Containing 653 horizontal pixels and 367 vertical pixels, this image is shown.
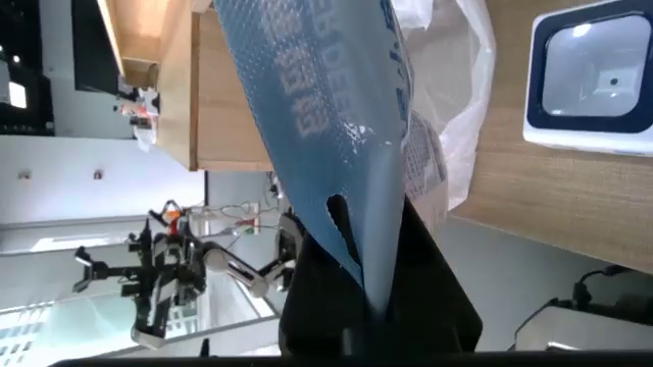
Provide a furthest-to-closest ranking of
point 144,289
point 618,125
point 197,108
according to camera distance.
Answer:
1. point 144,289
2. point 197,108
3. point 618,125

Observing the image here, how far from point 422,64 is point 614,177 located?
0.28 meters

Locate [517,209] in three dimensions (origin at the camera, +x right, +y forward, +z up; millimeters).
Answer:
(208, 362, -32)

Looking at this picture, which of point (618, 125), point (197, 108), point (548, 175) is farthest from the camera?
point (197, 108)

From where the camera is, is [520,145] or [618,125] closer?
[618,125]

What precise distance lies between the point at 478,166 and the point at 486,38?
14.5cm

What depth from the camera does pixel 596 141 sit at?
254 mm

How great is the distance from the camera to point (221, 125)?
71.7 cm

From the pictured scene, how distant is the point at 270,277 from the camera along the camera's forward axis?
1829 millimetres

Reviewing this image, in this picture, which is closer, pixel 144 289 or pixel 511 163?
pixel 511 163

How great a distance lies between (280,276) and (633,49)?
6.089 ft

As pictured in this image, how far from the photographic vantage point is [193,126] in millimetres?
686

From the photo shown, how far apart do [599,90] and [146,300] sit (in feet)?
5.05

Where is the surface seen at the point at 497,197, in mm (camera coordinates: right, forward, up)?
(195, 381, -19)

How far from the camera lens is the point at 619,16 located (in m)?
0.24

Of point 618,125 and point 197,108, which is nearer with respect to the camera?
point 618,125

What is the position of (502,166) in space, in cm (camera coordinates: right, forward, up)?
(19.8, 37.5, 1.6)

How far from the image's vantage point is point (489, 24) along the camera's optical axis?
0.34 metres

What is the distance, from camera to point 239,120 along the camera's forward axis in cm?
73.5

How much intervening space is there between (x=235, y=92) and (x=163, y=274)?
101.5cm

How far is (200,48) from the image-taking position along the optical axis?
2.194 feet

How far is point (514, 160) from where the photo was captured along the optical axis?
0.36 meters

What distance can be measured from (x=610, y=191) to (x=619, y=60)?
116mm
